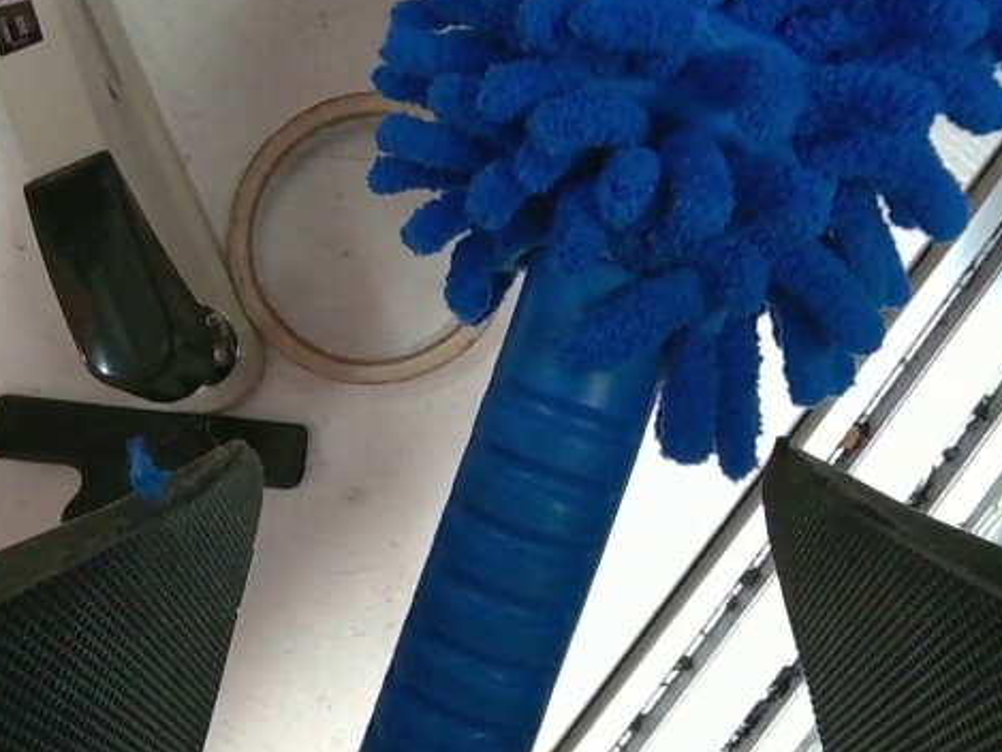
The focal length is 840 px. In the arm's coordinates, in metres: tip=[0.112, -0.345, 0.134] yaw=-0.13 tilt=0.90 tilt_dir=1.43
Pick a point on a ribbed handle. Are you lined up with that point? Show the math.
Ribbed handle: at (509, 556)
Spot straight below the gripper: (509, 463)
Offset right in the picture: about 0.000 m
Offset up in the picture: about -0.008 m
Picture right, in the arm's axes = (cos(yaw), sin(yaw)) = (cos(-0.13), sin(-0.13)) = (0.992, -0.130)
Picture up, in the arm's axes = (-sin(yaw), cos(yaw)) = (0.130, 0.992)
Move = offset right * picture right + offset up * picture up = 0.000 * (0.992, -0.130) + (-0.008) * (0.130, 0.992) = (-0.001, -0.008) m
Goal = tip + move = (0.112, -0.345) + (-0.001, -0.008) = (0.111, -0.353) m
Length of the move = sqrt((-0.001)^2 + (-0.008)^2) = 0.008 m
Lined up (within 0.02 m)? 0.008 < 0.02, so yes
